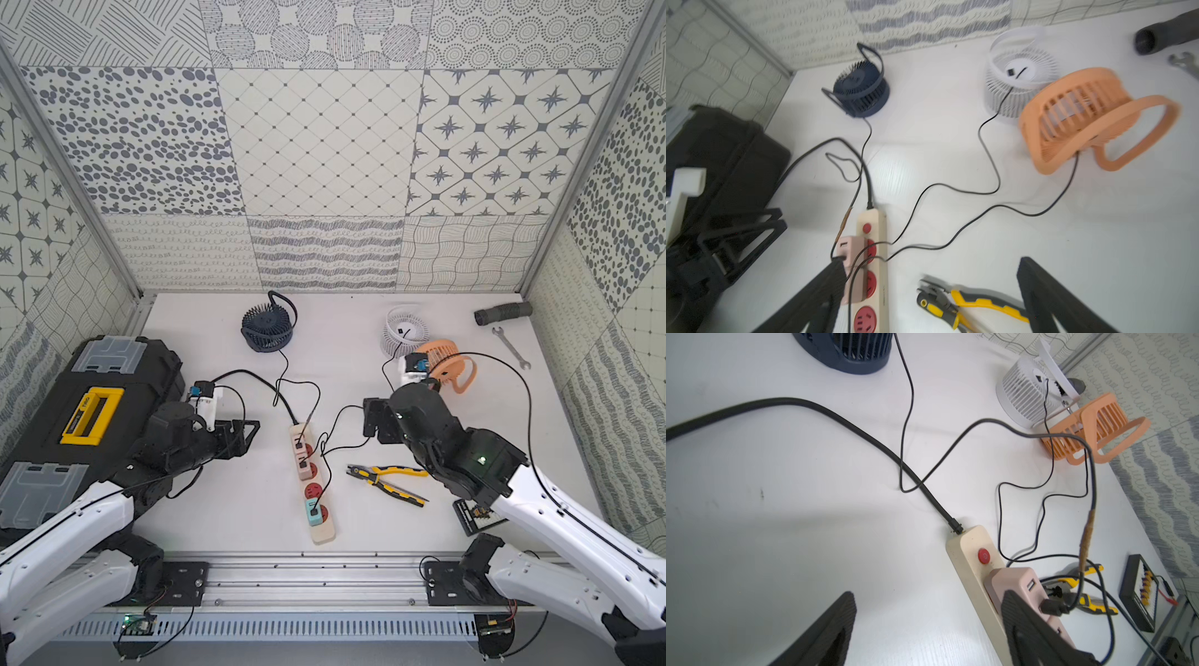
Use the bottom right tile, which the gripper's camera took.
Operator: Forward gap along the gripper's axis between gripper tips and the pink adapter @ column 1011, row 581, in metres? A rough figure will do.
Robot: Approximately 0.06 metres
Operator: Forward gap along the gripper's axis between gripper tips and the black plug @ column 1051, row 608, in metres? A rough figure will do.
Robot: Approximately 0.04 metres
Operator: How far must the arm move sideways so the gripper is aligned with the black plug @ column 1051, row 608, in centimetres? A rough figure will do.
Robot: Right by 10 centimetres
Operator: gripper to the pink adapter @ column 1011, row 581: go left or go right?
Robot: Right
